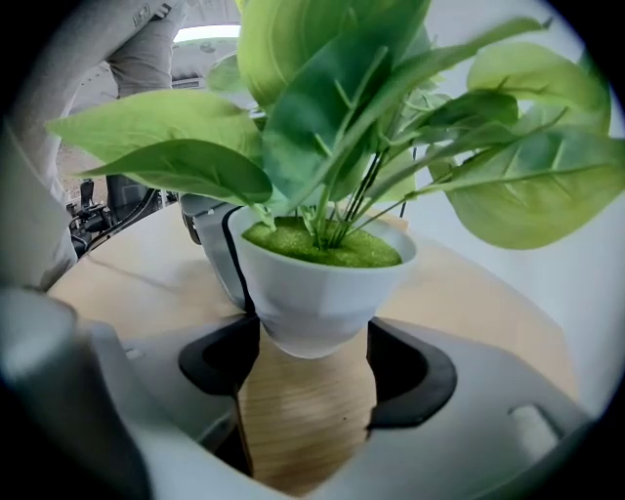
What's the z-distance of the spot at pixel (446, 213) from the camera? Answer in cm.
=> Approximately 43 cm.
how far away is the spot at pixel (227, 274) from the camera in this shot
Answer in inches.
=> Approximately 4 in.
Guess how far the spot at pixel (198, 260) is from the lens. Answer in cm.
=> Approximately 19 cm.
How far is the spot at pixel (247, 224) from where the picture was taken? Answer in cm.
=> Approximately 10 cm.
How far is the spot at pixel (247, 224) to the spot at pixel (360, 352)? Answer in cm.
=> Approximately 13 cm.
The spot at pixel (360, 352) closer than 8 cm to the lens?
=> No.
